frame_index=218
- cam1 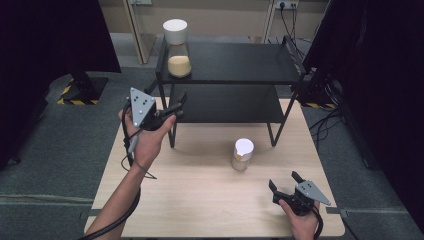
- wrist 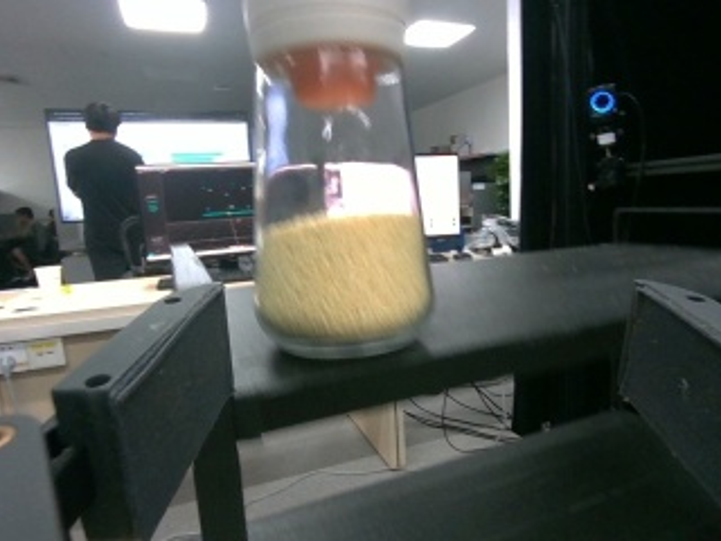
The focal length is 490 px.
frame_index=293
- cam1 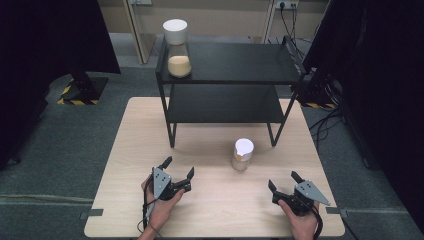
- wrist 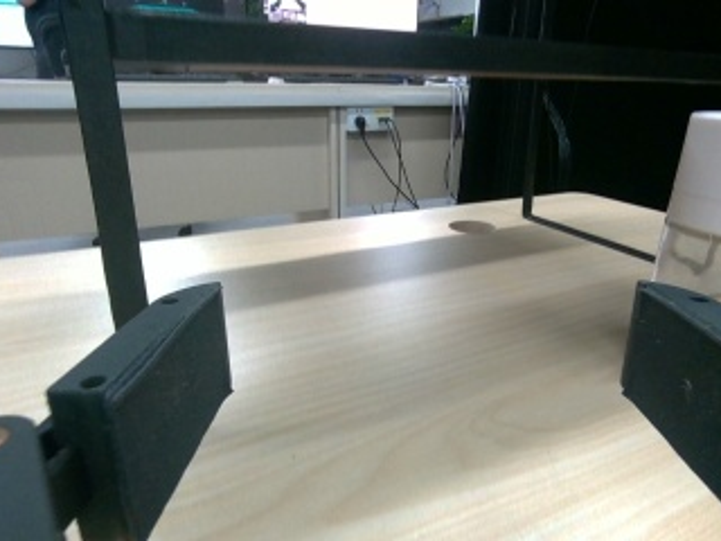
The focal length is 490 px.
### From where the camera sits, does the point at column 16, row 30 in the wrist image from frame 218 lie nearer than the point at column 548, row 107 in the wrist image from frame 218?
No.

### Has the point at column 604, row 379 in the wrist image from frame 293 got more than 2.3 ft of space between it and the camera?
No.

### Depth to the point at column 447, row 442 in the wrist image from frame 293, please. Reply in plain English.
From the lens, the point at column 447, row 442 in the wrist image from frame 293 is about 0.8 ft away.

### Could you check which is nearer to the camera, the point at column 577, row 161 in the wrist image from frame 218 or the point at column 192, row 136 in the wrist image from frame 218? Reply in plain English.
In the comparison between the point at column 577, row 161 in the wrist image from frame 218 and the point at column 192, row 136 in the wrist image from frame 218, the closer to the camera is the point at column 577, row 161 in the wrist image from frame 218.

